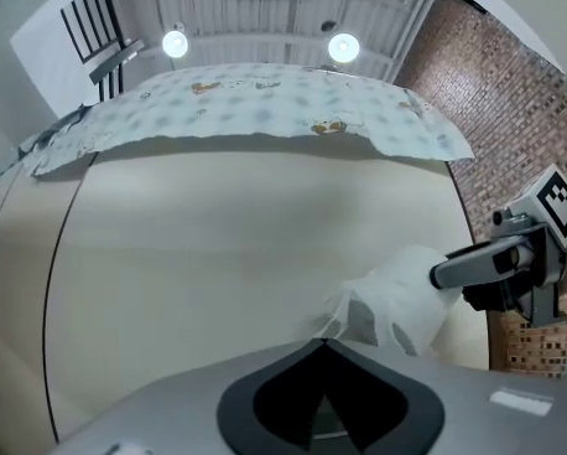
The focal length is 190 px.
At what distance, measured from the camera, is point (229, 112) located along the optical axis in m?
0.369

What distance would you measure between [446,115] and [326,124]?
274.2cm

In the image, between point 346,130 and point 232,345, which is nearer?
point 232,345

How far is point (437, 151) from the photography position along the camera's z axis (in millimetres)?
326

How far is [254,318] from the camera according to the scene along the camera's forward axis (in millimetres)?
219

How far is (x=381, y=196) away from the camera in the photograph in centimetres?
29.5

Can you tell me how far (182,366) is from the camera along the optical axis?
193 mm

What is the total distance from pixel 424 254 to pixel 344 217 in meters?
0.131

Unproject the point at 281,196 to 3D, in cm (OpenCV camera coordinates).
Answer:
(-0.4, -4.9, 29.5)

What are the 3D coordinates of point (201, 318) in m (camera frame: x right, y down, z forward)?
(-0.109, 0.113, 0.221)

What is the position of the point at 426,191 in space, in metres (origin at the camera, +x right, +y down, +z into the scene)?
(0.279, -0.079, 0.303)

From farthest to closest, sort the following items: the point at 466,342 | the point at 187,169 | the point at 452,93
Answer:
the point at 452,93 > the point at 187,169 > the point at 466,342

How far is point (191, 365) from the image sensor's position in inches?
7.64

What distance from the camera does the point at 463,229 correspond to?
0.868ft

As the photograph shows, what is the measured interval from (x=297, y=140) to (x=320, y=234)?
200mm

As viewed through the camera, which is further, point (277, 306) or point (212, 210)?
point (212, 210)

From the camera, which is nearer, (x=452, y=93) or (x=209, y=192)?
(x=209, y=192)

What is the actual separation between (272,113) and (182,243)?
296 millimetres

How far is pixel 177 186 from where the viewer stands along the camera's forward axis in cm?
31.2

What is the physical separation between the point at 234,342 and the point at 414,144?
0.500 meters

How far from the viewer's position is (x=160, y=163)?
34.0cm

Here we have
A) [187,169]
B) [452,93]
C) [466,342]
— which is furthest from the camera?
[452,93]

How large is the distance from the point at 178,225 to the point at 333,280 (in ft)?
0.800
